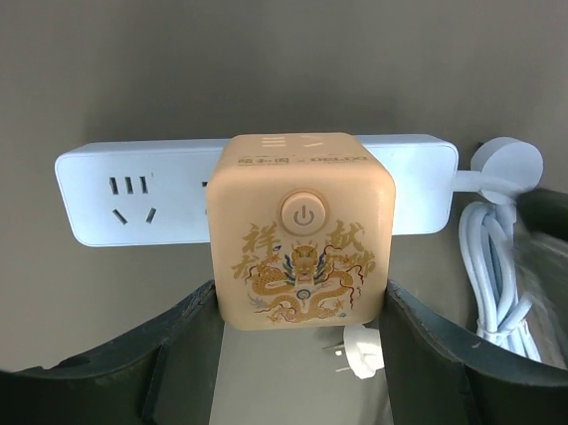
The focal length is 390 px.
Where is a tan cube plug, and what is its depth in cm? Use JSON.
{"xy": [300, 204], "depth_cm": 11.4}
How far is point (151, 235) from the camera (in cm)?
18.0
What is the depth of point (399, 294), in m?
0.126
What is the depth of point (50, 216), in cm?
20.8
